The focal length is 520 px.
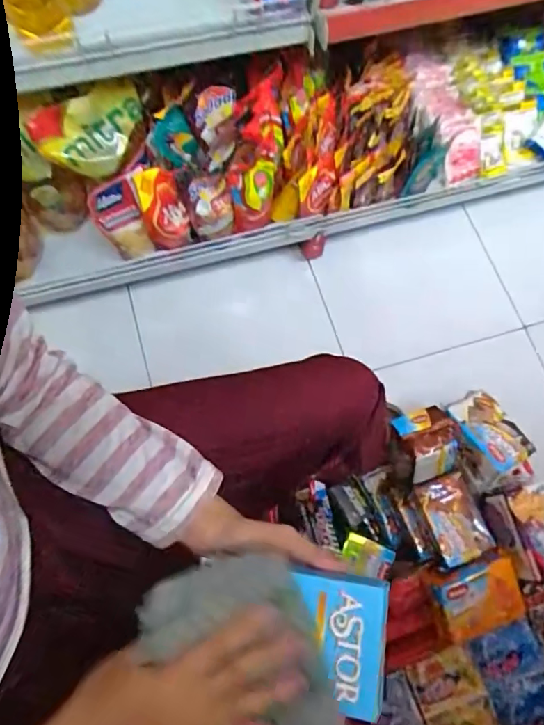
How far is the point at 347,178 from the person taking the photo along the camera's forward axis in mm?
932

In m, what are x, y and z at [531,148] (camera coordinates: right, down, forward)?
(0.541, -0.447, 1.078)

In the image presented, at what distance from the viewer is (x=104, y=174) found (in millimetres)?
862

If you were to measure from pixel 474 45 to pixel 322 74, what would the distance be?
39.4 cm

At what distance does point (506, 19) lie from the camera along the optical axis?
1.12 m

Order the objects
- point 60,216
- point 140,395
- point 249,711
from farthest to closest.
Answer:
point 60,216 > point 140,395 > point 249,711

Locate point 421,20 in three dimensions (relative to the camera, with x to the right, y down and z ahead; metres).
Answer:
(0.235, -0.539, 0.814)

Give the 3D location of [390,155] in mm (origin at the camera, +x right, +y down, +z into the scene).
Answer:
(227, -396, 989)

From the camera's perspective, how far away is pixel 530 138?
42.42 inches

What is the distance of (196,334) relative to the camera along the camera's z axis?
3.864 ft

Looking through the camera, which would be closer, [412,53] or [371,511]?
[371,511]

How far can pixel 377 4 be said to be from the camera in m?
0.78

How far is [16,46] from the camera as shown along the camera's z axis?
0.67 m

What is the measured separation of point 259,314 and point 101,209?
16.90 inches

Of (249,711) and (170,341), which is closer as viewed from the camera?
(249,711)

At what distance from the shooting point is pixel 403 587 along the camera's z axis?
2.425 feet

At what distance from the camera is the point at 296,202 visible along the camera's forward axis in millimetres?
982

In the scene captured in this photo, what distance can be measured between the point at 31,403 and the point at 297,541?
0.826 ft

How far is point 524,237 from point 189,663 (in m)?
1.13

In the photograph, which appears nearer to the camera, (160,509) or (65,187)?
(160,509)

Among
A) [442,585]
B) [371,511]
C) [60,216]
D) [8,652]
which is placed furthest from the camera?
[60,216]

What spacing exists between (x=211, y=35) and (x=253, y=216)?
28.8 cm

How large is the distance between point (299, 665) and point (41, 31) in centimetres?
76.7
